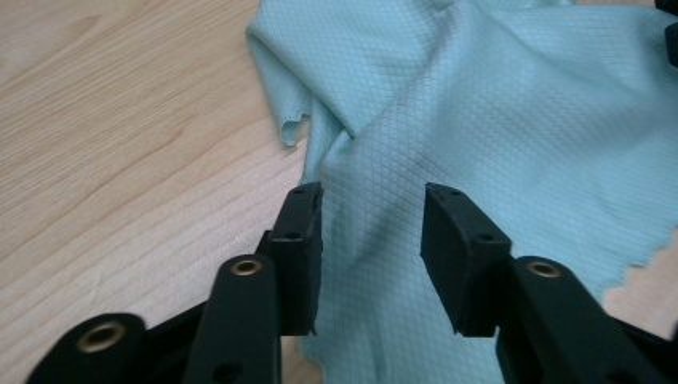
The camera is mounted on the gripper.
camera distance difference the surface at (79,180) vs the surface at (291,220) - 6.1 centimetres
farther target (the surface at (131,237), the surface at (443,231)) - The surface at (131,237)
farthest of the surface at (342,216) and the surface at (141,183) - The surface at (141,183)
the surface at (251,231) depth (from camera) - 13.5 centimetres
